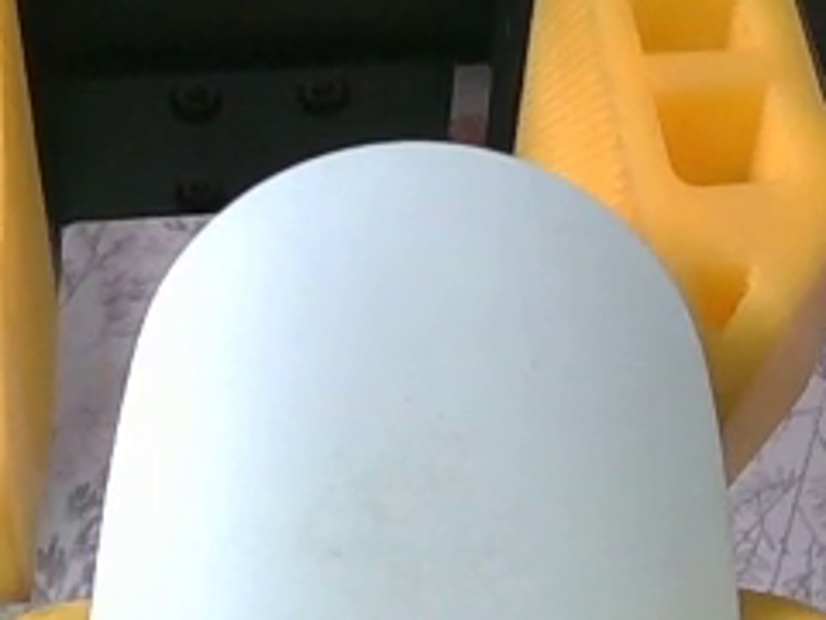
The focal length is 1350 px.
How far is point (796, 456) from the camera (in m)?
0.516
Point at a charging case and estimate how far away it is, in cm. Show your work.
Location: (414, 552)
Opposite edges: (98, 571), (731, 571)
Size in pixels = 731 - 98 = 633 px
True size ≈ 3.9 cm
Depth = focal length * true size / size in pixels = 1350 * 3.9 / 633 = 8.3 cm
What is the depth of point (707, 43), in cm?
12.4
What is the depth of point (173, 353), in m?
0.090
